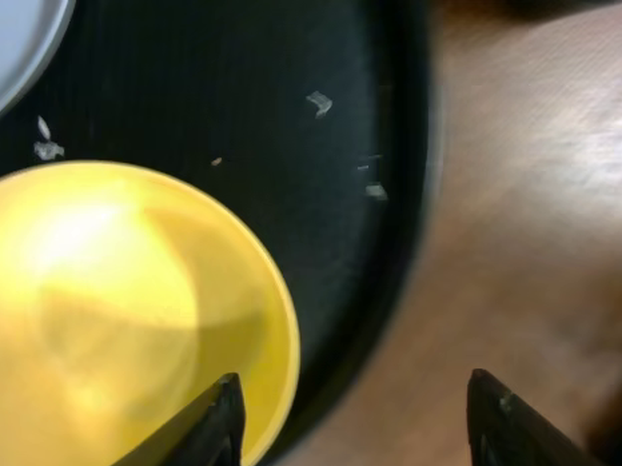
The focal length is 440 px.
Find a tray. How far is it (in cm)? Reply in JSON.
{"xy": [187, 87], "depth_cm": 17.0}
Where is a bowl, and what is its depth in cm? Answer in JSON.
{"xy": [110, 295], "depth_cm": 17.6}
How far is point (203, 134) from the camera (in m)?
0.174
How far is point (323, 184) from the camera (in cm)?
18.2
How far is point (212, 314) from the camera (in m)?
0.182
